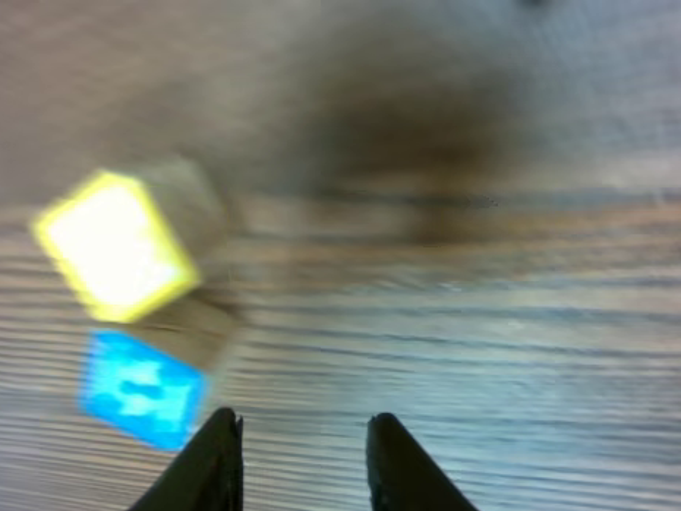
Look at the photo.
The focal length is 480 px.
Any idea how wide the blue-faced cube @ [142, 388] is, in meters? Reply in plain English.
The true width of the blue-faced cube @ [142, 388] is 0.033 m.
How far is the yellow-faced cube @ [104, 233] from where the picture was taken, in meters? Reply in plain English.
In camera coordinates, the yellow-faced cube @ [104, 233] has a depth of 0.115 m.
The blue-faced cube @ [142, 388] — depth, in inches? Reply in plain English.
Along the camera's viewing axis, the blue-faced cube @ [142, 388] is 5.0 in out.
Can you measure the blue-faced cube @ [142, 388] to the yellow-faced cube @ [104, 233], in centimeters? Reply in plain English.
As the crow flies, the blue-faced cube @ [142, 388] to the yellow-faced cube @ [104, 233] is 4.4 cm.
